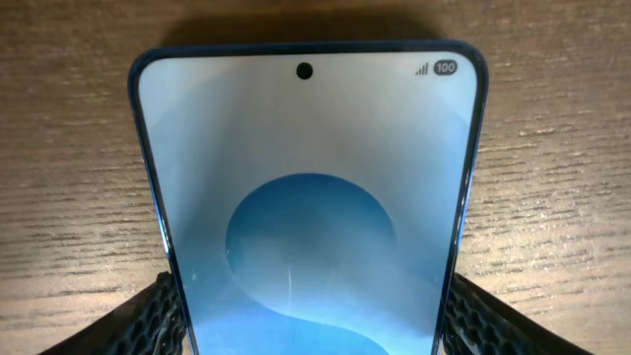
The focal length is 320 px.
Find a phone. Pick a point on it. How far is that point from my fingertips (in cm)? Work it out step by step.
Where the fingertips would meet: at (313, 291), depth ≈ 9.5 cm
Phone: at (310, 138), depth ≈ 6.9 cm
Forward = object depth - fingertip depth = 6.9 - 9.5 = -2.6 cm
Right of the fingertips ≈ 0.0 cm
Down from the fingertips ≈ -4.2 cm
Total distance = √(forward² + right² + down²) = √((-2.6)² + 0.0² + (-4.2)²) = 4.9 cm
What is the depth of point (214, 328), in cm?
9.1
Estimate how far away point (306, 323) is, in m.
0.09
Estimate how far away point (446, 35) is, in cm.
7.3
